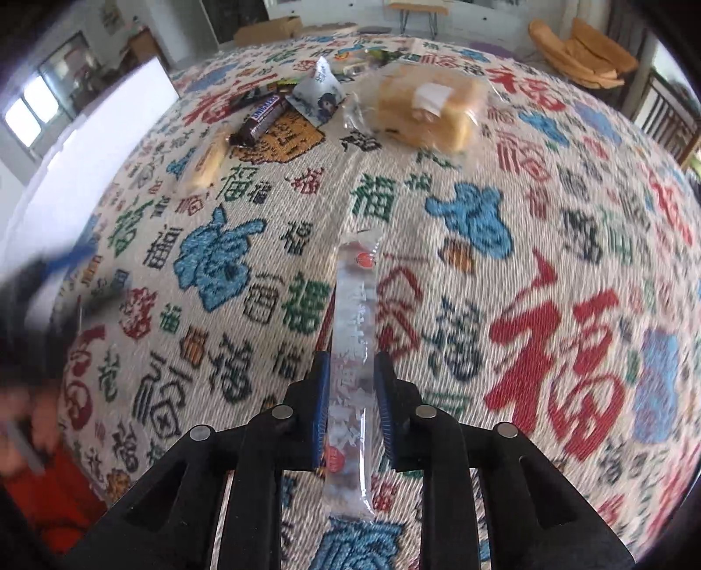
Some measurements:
> Would you say the grey pyramid-shaped packet seen at (320, 94) sits under 0.3 m away from the camera?
(a) Yes
(b) No
a
> Estimate the distance between the camera and pixel (420, 246).
(a) 0.281 m
(b) 0.153 m
(c) 0.084 m
b
> Could you estimate how far the pale wrapped biscuit pack seen at (206, 162) is from the camera?
(a) 0.321 m
(b) 0.747 m
(c) 0.489 m
(d) 0.210 m
d
> Estimate how far from the lens pixel (460, 106) is.
(a) 0.236 m
(b) 0.136 m
(c) 0.078 m
b
> Is the camera more than 0.2 m away from pixel (209, 112)?
(a) Yes
(b) No
a
> How far from the camera would you say the woven tablecloth seen at (526, 272) is?
(a) 0.140 m
(b) 0.096 m
a
